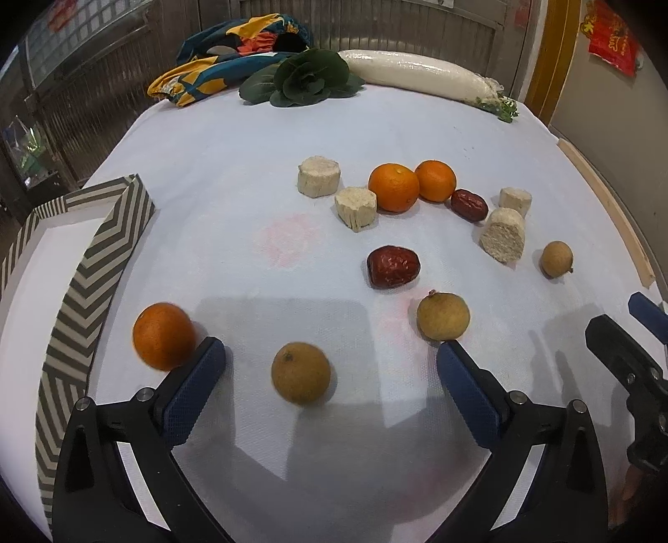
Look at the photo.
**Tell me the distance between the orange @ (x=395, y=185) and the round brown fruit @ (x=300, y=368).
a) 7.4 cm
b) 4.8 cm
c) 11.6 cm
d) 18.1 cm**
c

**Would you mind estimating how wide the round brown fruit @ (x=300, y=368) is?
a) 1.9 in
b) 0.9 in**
b

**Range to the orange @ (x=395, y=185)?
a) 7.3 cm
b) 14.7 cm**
b

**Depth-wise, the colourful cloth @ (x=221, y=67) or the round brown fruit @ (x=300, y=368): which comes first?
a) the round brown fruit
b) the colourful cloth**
a

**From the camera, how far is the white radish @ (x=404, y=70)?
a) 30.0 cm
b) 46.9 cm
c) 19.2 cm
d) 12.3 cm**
a

